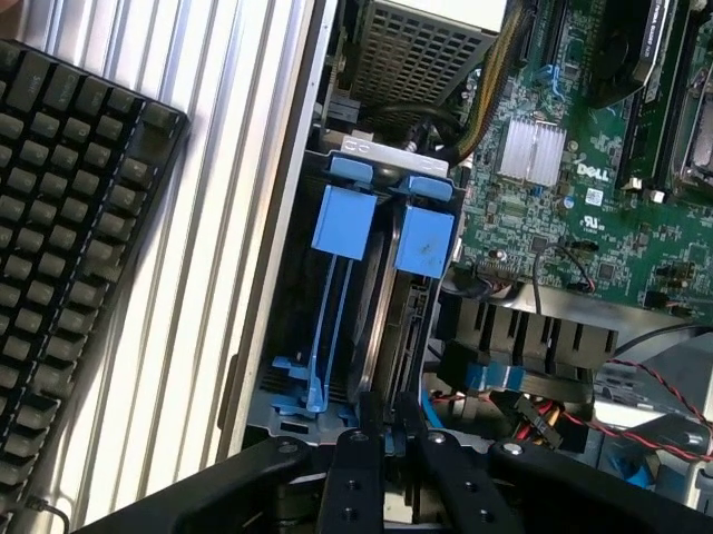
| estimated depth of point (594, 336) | 256 mm |
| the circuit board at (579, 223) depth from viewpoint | 333 mm |
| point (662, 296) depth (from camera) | 329 mm |
